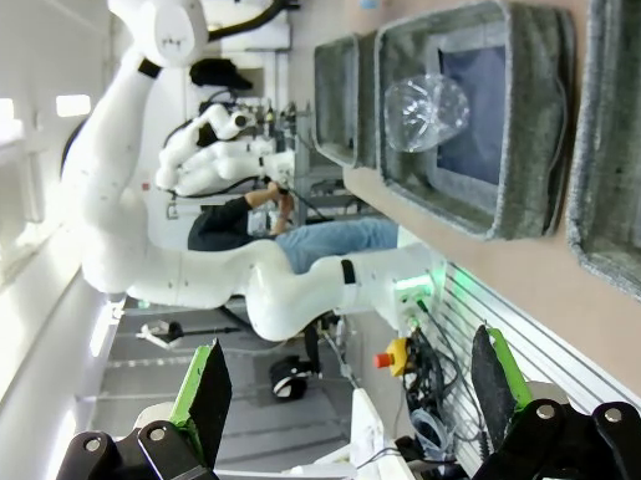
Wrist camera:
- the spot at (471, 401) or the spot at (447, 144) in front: The spot at (447, 144)
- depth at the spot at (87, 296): 3.99 m
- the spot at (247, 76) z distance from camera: 5.53 m
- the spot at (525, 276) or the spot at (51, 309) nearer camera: The spot at (525, 276)
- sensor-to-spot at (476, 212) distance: 0.49 m
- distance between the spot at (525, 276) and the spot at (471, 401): 0.47 m
